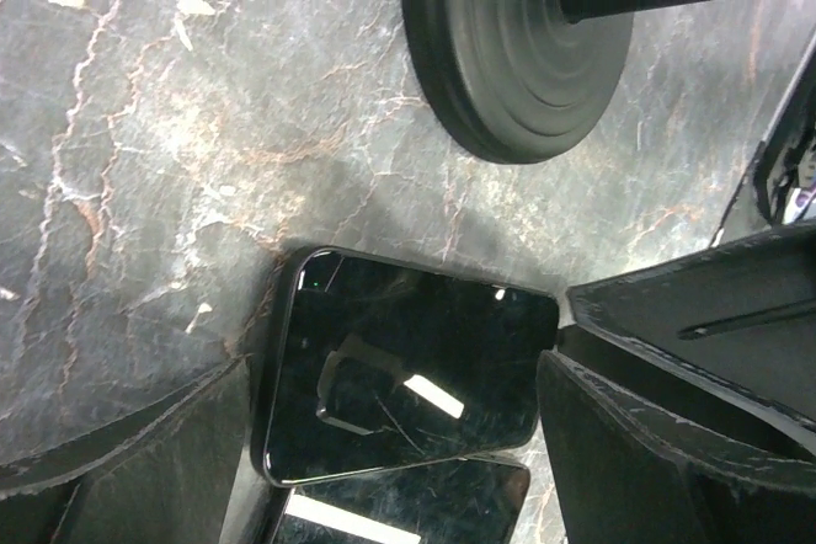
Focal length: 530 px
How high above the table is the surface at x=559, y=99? ~0.018 m
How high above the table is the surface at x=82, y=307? ~0.000 m
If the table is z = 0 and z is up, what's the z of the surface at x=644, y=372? ~0.070 m
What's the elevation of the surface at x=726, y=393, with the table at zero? ~0.092 m
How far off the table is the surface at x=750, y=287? ~0.087 m
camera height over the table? ~0.134 m
